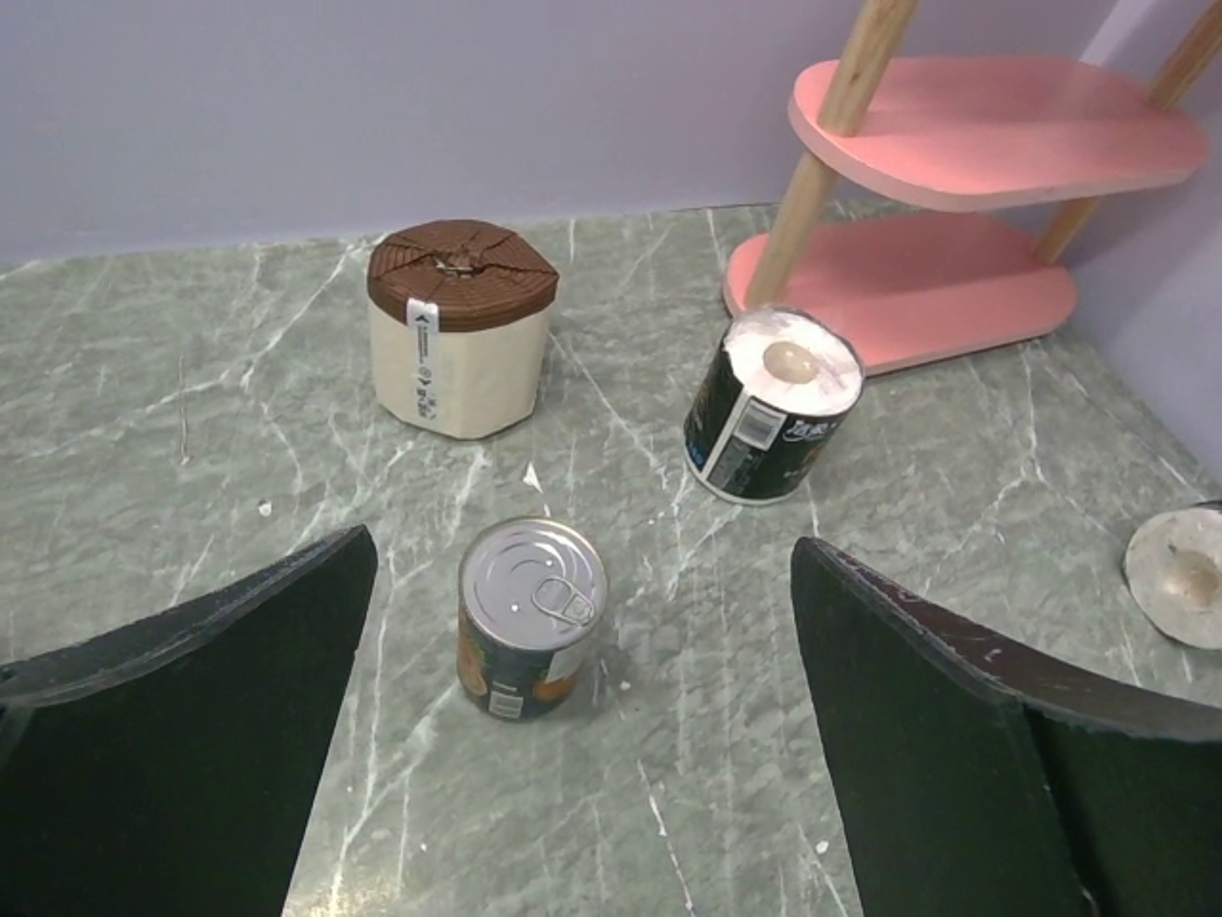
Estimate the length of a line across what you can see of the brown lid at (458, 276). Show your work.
Actual size ~ 12.1 cm
Endpoints: (367, 276), (556, 276)
Apparent size = 556 - 367 = 189 px
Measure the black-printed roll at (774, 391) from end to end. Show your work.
Actual size ~ 14.1 cm
Endpoints: (710, 488), (820, 323)
Apparent size = sqrt((820 - 710)**2 + (488 - 323)**2) = 198 px
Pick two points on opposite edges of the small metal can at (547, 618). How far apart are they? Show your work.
Actual size ~ 6.8 cm
Endpoints: (459, 618), (600, 618)
Apparent size = 600 - 459 = 141 px
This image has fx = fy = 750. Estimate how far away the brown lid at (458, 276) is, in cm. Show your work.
Distance from the camera = focal length * actual size / apparent size = 750 * 12.1 / 189 = 48.0 cm
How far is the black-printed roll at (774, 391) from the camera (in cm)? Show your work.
Distance from the camera = focal length * actual size / apparent size = 750 * 14.1 / 198 = 53.4 cm
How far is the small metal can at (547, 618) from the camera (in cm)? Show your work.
Distance from the camera = focal length * actual size / apparent size = 750 * 6.8 / 141 = 36.2 cm
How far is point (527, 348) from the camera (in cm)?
50.9
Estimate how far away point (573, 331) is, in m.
0.631
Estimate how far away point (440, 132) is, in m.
0.618
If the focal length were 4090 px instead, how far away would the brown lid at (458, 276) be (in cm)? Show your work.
Distance from the camera = focal length * actual size / apparent size = 4090 * 12.1 / 189 = 261.8 cm
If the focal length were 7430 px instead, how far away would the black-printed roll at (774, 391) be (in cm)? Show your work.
Distance from the camera = focal length * actual size / apparent size = 7430 * 14.1 / 198 = 529.1 cm
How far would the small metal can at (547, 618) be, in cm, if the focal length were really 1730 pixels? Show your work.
Distance from the camera = focal length * actual size / apparent size = 1730 * 6.8 / 141 = 83.4 cm
